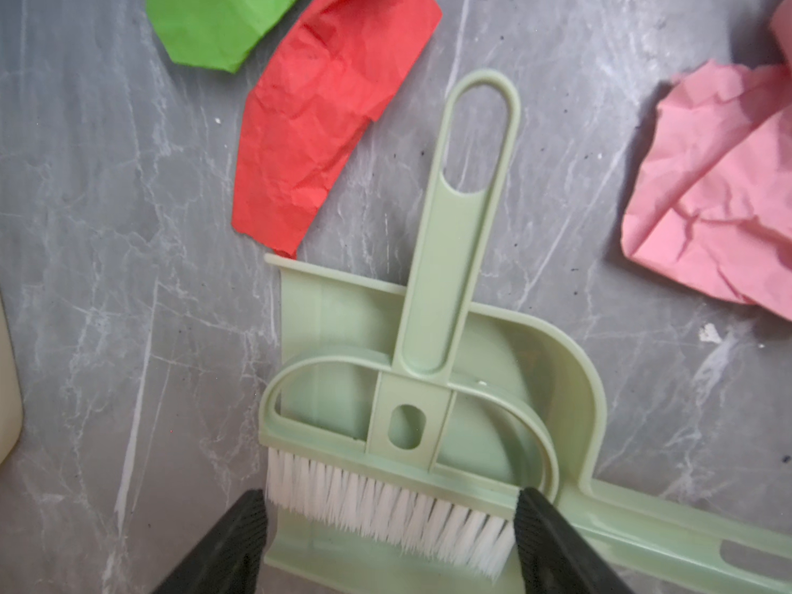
Question: If you traced a finger across the picture starting from its left side, would it hit the pale green plastic dustpan at [579, 380] after the pale green plastic hand brush at [451, 280]?
Answer: yes

Question: To push the pale green plastic dustpan at [579, 380] closer to the pale green plastic hand brush at [451, 280], which way in the camera image should the gripper shove it, right or left?
Answer: left

